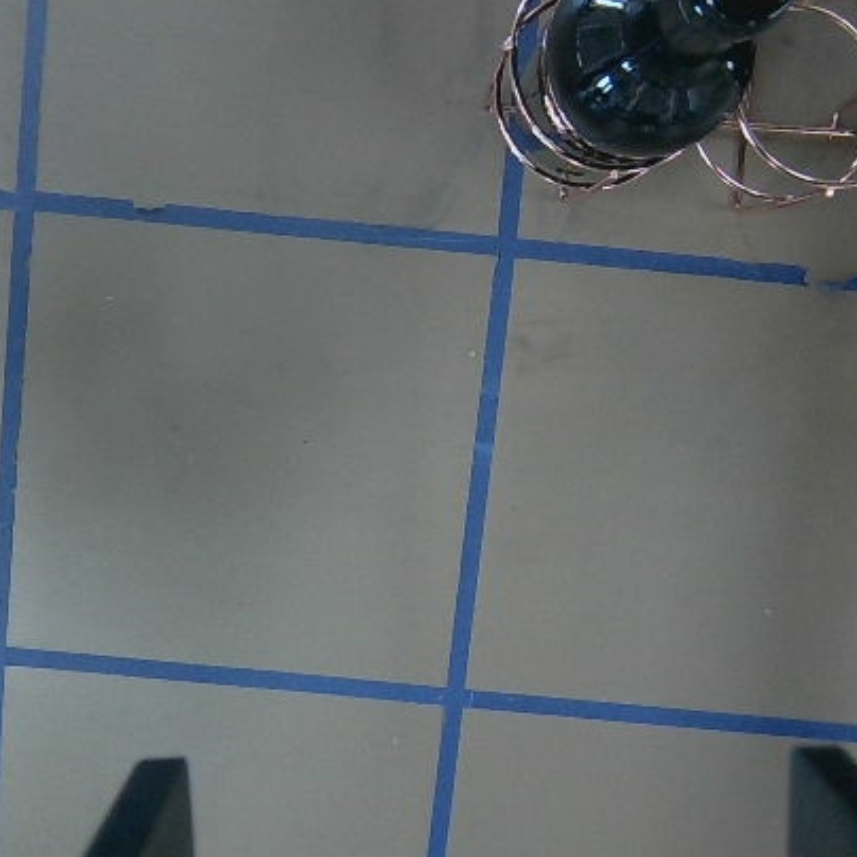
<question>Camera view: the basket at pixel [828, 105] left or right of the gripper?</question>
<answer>Pretty sure it's right.</answer>
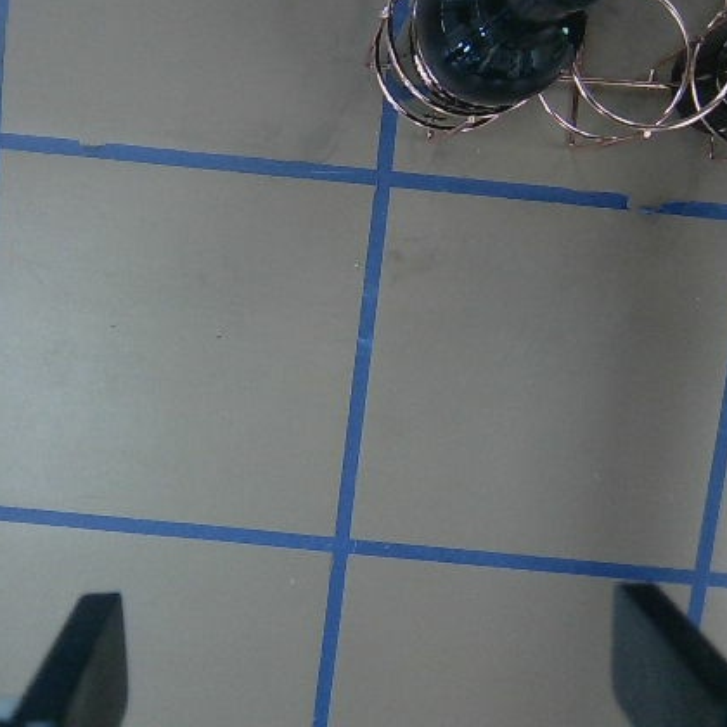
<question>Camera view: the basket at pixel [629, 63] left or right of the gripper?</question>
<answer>Pretty sure it's right.</answer>
